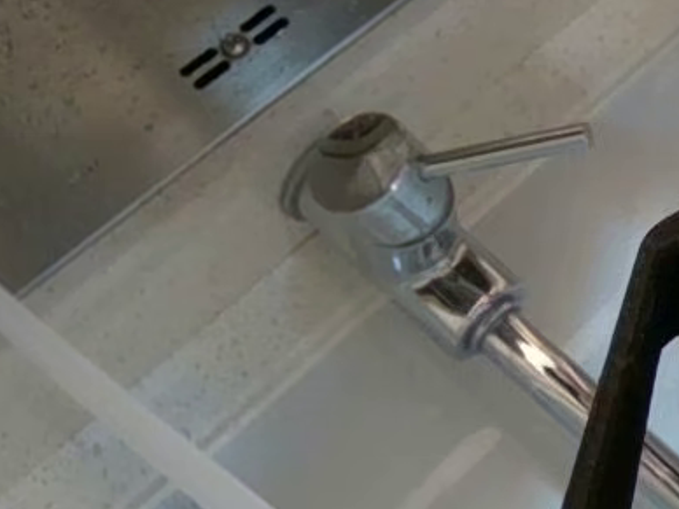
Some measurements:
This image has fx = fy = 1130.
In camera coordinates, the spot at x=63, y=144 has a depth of 50.6cm.
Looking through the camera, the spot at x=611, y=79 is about 59.8cm away.
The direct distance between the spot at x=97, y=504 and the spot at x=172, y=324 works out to 8.6cm.
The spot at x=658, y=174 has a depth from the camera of 57.1cm.
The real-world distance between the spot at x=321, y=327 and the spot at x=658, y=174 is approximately 18.8cm.
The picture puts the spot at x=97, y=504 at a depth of 53.9cm.
